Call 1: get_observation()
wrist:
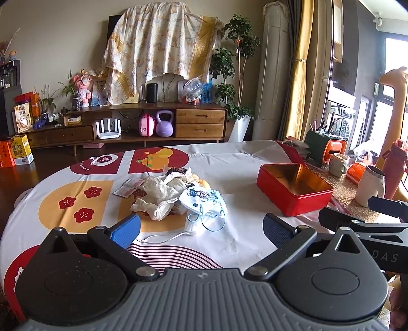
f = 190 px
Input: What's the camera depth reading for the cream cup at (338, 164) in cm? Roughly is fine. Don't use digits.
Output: sixty-six centimetres
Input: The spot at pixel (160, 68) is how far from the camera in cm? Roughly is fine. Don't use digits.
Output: one hundred seventy-three centimetres
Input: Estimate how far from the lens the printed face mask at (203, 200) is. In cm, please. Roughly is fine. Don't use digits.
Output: forty-two centimetres
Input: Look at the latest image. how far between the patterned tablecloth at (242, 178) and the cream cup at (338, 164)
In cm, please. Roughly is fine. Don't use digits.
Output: forty-five centimetres
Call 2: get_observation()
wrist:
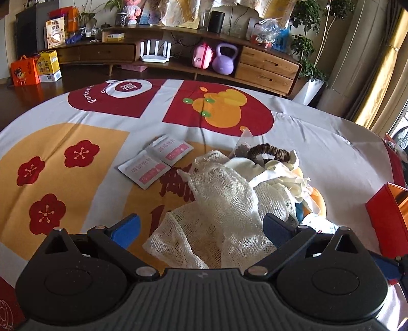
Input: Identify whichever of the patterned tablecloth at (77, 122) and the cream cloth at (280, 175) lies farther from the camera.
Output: the patterned tablecloth
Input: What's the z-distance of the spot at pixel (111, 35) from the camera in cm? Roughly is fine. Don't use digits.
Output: one hundred seventeen centimetres
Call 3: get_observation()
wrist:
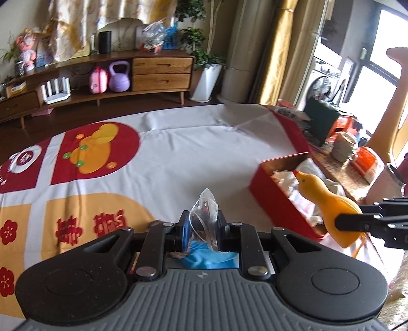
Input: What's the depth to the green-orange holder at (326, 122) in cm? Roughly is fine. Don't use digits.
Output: fifty-two centimetres
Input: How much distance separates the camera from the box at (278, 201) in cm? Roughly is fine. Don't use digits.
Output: thirty-one centimetres
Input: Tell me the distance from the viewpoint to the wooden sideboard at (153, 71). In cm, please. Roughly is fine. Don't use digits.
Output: one hundred thirty-seven centimetres
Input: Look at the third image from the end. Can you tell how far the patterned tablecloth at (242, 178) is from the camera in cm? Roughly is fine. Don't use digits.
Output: sixty-one centimetres
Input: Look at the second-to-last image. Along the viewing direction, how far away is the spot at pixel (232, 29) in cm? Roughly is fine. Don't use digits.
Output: one hundred thirty-nine centimetres
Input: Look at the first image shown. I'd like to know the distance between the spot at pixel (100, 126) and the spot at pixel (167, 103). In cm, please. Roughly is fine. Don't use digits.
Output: seventy-five centimetres
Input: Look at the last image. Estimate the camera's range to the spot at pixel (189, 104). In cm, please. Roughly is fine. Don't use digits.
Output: one hundred seventy-two centimetres
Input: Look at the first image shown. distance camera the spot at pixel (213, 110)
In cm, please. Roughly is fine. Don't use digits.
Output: one hundred eighty-four centimetres
